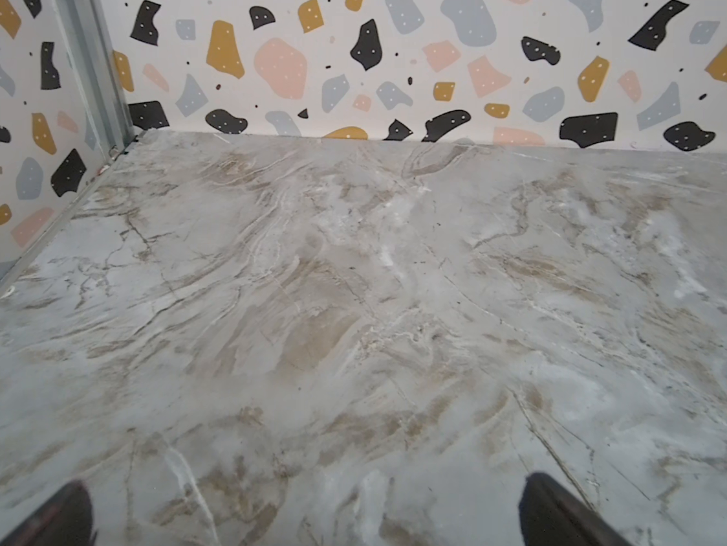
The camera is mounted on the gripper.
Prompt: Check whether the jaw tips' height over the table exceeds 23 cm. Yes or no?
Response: no

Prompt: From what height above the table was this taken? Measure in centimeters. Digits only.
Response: 20

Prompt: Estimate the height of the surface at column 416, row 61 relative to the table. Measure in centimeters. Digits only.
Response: 6

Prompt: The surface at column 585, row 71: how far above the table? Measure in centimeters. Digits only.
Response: 6

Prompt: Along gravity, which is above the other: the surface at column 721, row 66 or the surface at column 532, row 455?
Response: surface at column 721, row 66

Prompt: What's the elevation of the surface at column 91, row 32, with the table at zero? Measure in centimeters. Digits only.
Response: 9

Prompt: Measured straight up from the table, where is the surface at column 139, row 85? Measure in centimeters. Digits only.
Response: 3

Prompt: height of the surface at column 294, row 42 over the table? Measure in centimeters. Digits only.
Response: 8

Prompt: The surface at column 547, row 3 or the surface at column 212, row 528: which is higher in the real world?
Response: surface at column 547, row 3

